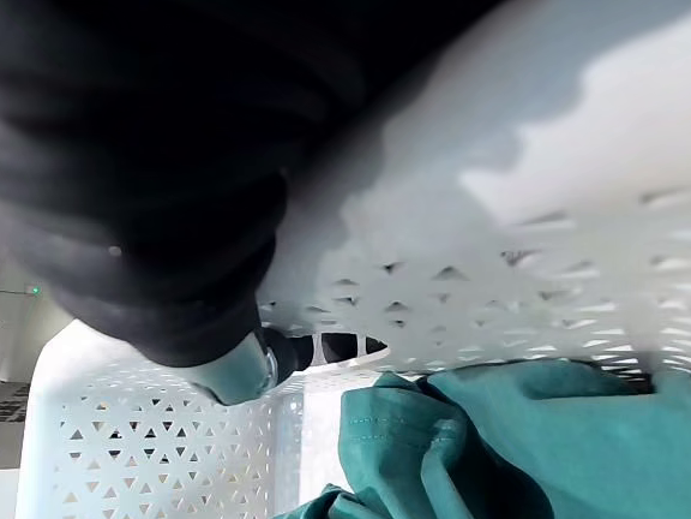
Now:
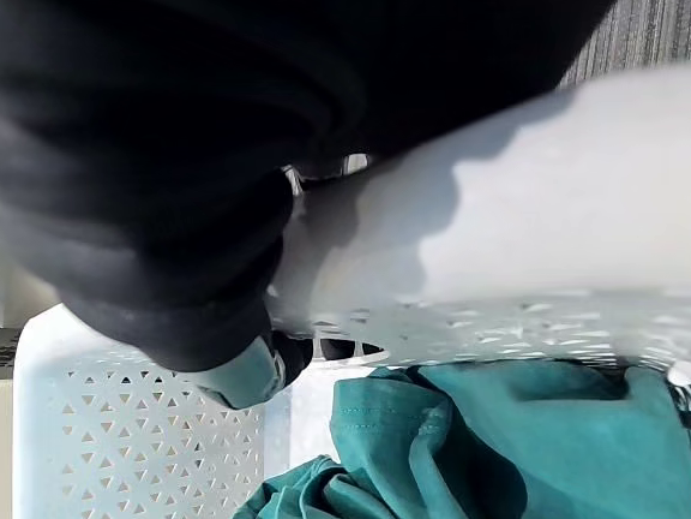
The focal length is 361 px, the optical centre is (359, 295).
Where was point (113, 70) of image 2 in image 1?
on the gripper
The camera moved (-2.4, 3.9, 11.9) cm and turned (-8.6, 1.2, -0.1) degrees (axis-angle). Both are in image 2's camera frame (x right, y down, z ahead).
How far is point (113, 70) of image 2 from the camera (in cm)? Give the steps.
In image 1: it moves with the camera, so can't triangulate
Estimated depth ≈ 3.6 cm
